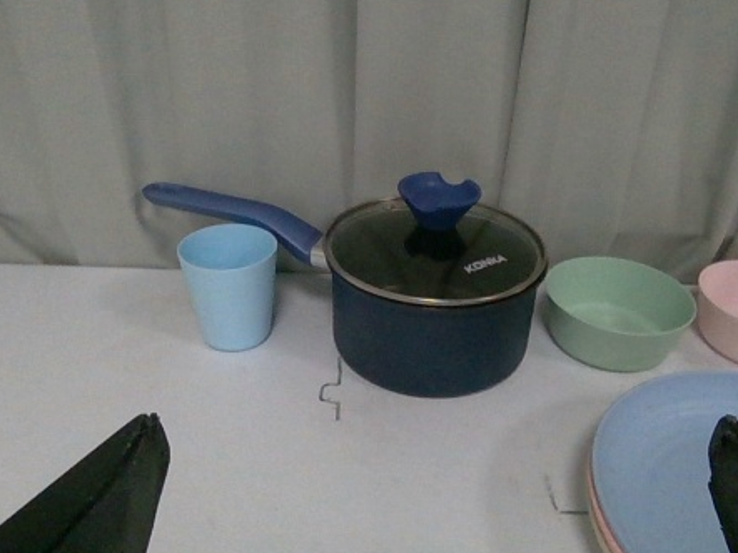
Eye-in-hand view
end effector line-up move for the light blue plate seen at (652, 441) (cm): right: 18.3, down: 24.3
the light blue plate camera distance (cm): 43.9
